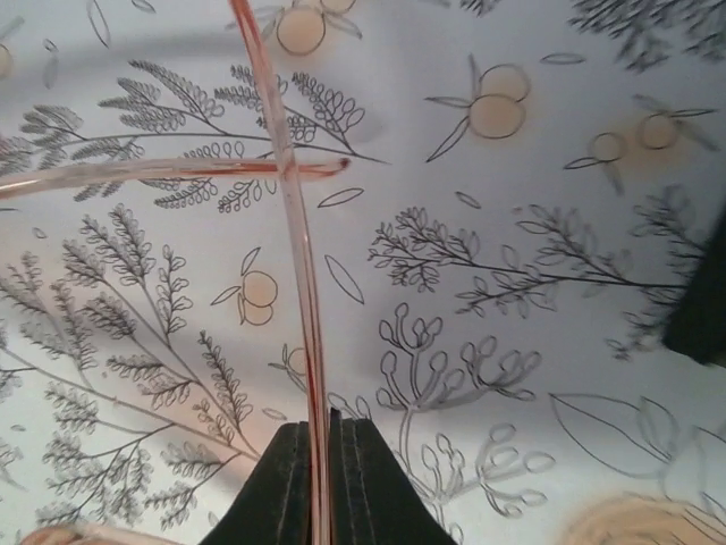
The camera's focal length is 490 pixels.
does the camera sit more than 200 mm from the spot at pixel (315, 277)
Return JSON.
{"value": false}
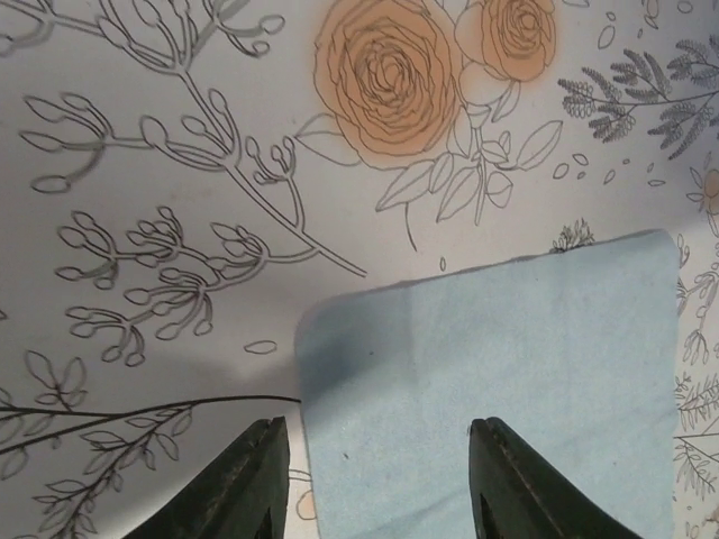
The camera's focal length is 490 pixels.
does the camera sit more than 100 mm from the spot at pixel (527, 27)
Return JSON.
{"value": true}
